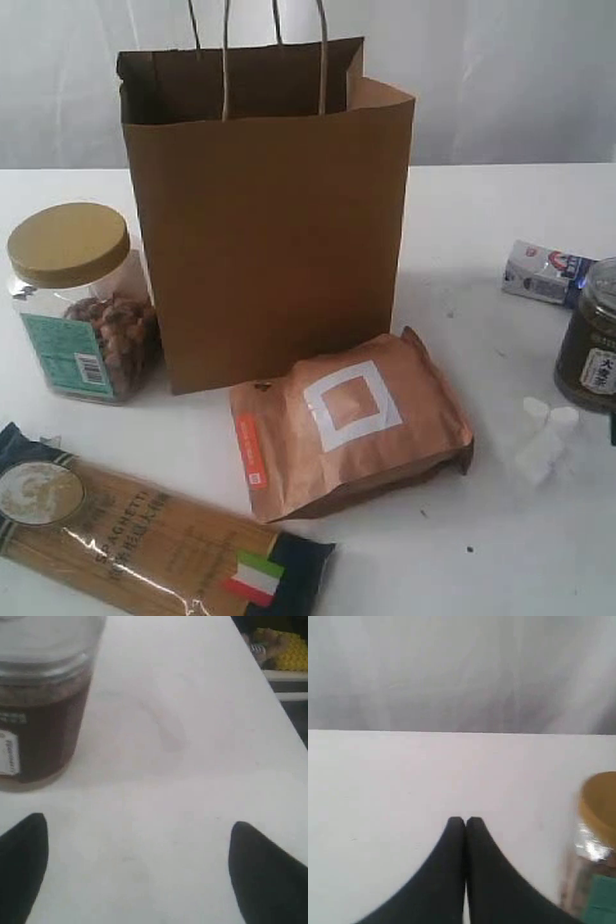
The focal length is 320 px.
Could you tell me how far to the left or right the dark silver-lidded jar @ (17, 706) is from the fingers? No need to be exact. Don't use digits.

Fifty-two millimetres to the left.

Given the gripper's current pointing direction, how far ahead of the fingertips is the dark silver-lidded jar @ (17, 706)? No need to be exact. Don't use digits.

Thirty-three millimetres.

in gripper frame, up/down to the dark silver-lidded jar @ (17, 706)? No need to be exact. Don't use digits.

Forty-five millimetres up.

